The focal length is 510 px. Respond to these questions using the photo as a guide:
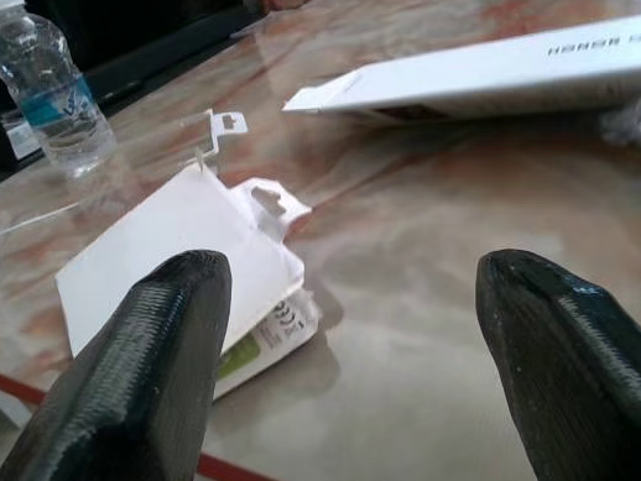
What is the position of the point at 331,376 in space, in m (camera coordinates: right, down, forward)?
(0.003, 0.041, 0.151)

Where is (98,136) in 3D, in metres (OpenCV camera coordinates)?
(-0.186, -0.087, 0.416)

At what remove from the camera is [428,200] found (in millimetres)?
214

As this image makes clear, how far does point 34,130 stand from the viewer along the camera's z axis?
0.393 metres

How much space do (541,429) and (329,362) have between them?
0.283 feet

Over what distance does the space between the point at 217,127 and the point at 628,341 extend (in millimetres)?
328

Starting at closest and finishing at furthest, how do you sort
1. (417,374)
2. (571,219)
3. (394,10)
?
(417,374)
(571,219)
(394,10)

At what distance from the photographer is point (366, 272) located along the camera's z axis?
0.608 feet

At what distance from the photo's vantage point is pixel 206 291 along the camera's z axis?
0.279 ft

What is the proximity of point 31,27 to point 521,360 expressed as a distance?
40.5 centimetres

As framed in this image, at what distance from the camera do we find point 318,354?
15.9 cm

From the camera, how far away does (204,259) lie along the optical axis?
0.096 metres

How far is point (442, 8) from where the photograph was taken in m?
0.519

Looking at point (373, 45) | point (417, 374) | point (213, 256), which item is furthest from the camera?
point (373, 45)

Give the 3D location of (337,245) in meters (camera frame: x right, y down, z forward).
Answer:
(0.007, 0.002, 0.205)

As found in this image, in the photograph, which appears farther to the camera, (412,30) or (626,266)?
(412,30)

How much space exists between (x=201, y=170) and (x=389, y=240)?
103 millimetres

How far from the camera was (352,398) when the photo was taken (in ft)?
0.470

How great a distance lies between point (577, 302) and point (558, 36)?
0.644 ft

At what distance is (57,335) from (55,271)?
6.3cm

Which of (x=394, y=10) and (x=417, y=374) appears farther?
(x=394, y=10)

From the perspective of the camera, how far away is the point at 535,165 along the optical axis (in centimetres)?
21.4

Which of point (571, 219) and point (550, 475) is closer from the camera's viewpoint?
point (550, 475)
